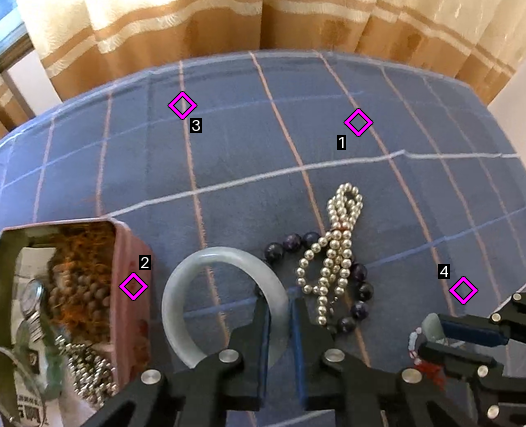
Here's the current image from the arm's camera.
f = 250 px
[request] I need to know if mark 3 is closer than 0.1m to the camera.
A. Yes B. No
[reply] B
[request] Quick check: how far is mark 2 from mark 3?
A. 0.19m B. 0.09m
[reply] A
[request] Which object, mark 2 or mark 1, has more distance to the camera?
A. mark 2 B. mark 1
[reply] B
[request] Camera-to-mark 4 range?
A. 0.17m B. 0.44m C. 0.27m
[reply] A
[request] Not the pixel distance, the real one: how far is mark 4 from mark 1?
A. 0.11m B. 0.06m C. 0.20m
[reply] C
